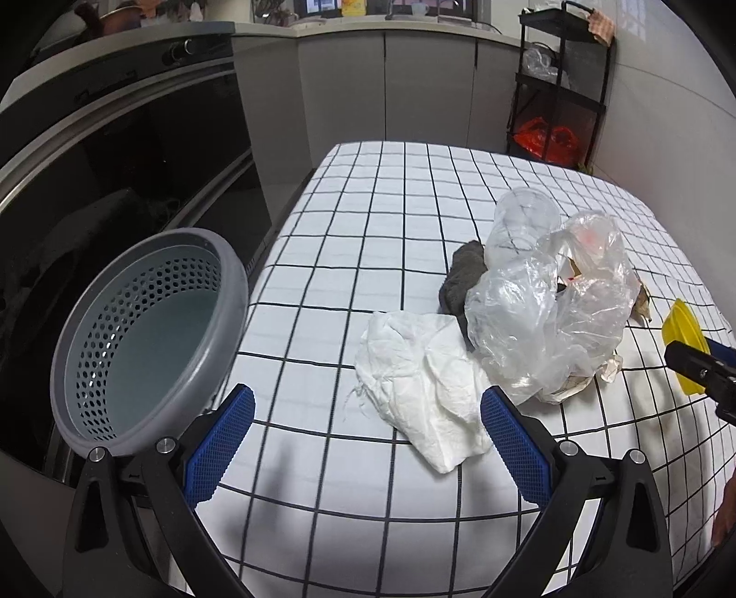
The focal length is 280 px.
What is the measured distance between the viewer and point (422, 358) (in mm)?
163

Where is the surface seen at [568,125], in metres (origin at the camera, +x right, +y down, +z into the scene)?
(0.774, -0.706, 0.704)

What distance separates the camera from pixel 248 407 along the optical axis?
101 mm

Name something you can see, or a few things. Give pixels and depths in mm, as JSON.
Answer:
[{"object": "grey basket", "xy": [152, 331], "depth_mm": 315}]

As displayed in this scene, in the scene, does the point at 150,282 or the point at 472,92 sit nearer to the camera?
the point at 150,282

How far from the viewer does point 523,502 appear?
11.8 cm

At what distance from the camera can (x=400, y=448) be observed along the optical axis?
148 mm

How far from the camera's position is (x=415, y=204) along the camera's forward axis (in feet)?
1.034

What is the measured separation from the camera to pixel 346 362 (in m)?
0.187

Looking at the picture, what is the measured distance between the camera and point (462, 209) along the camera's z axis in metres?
0.308

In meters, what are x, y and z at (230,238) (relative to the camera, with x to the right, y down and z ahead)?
(-0.363, -0.185, 0.664)

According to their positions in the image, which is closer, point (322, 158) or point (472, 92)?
point (472, 92)

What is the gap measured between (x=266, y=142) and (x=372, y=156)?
0.552 metres

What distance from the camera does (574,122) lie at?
0.656m

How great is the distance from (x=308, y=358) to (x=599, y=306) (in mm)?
184

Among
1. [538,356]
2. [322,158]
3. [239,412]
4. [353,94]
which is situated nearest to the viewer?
[239,412]

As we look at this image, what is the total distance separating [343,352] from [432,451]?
9.0 centimetres

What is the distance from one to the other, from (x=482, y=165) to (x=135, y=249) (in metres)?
0.522
